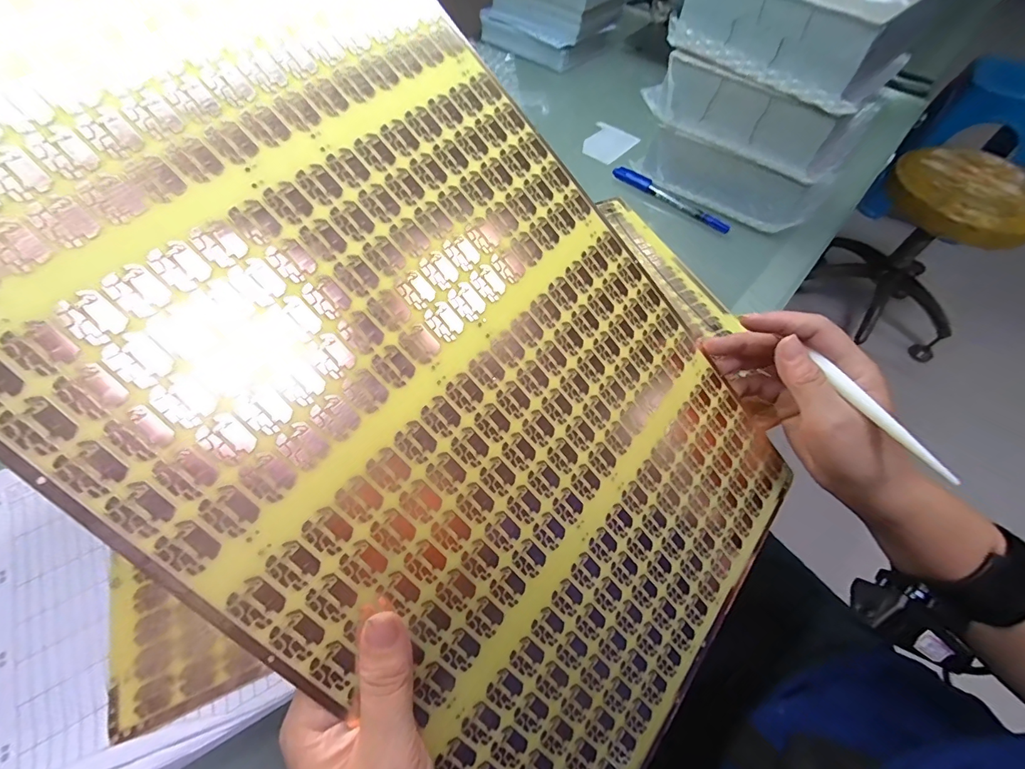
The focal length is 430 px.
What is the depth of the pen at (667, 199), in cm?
45.9
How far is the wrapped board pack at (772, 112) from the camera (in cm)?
40.7
